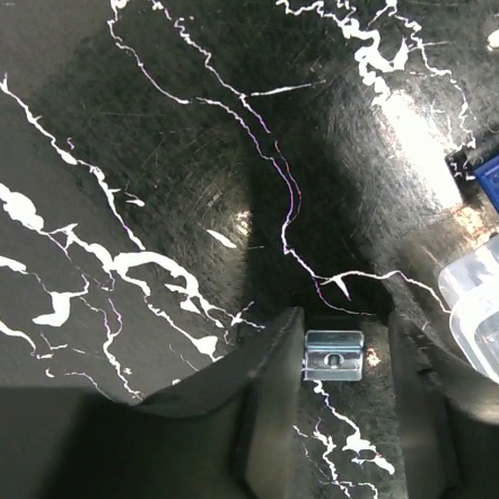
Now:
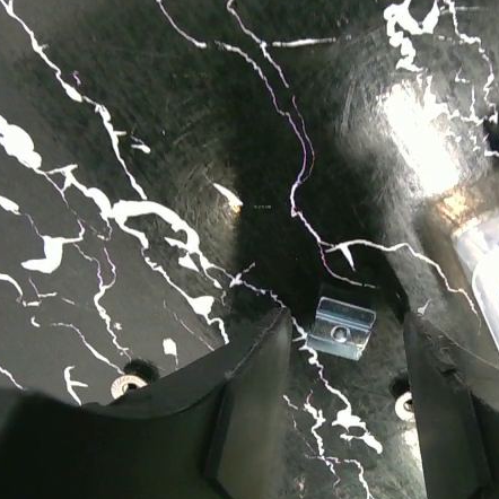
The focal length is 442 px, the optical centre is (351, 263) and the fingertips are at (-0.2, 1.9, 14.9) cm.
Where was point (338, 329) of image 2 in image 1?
[330, 356]
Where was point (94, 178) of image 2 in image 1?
[94, 234]
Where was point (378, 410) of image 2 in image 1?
[387, 432]
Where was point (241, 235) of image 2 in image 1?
[237, 276]
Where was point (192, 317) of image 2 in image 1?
[198, 357]
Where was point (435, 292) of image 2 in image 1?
[431, 315]
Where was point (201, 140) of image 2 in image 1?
[191, 190]
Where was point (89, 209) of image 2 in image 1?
[92, 263]
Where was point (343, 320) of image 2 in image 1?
[334, 346]
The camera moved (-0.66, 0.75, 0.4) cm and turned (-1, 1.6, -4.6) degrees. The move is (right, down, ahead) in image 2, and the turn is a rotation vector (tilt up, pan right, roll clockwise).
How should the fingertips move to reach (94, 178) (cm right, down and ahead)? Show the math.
In image 1: (94, 234)
Lens distortion: small
Corrected for the turn = (94, 234) rotated by (1, -1.6, 4.6) degrees = (80, 204)
Shift in y = 204 - 178 = 26 px
Pixels from centre = 204 - 263 = -59 px
Depth = (focal length * move down - pixels from centre * move ahead) / shift = (442 * 0.75 - (-59) * 0.4) / 26 = (331.5 - (-23.6)) / 26 = 355.1 / 26 = 13.7 cm
Right of the camera = (x - centre x) * depth / focal length = (94 - 351) * 13.7 / 442 = -8.0 cm
Down from the camera = (y - centre y) * depth / focal length = (178 - 263) * 13.7 / 442 = -2.6 cm
From the fingertips = (right, down, depth) - fingertips = (-8.0, -2.6, 13.7) - (-0.2, 1.9, 14.9) = (-7.8, -4.5, -1.2) cm
Would closing now pinch that exact spot? no
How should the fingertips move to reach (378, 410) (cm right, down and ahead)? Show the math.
In image 1: (387, 432)
Lens distortion: small
Corrected for the turn = (387, 432) rotated by (1, -1.6, 4.6) degrees = (361, 425)
Shift in x = 361 - 378 = -17 px
Pixels from centre = 361 - 351 = 10 px
Depth = (focal length * move right - pixels from centre * move ahead) / shift = (442 * (-0.66) - 10 * 0.4) / (-17) = (-291.72 - 4) / (-17) = -295.72 / (-17) = 17.4 cm
Right of the camera = (x - centre x) * depth / focal length = (378 - 351) * 17.4 / 442 = 1.1 cm
Down from the camera = (y - centre y) * depth / focal length = (410 - 263) * 17.4 / 442 = 5.8 cm
From the fingertips = (right, down, depth) - fingertips = (1.1, 5.8, 17.4) - (-0.2, 1.9, 14.9) = (1.3, 3.9, 2.5) cm
Would closing now pinch that exact spot? no
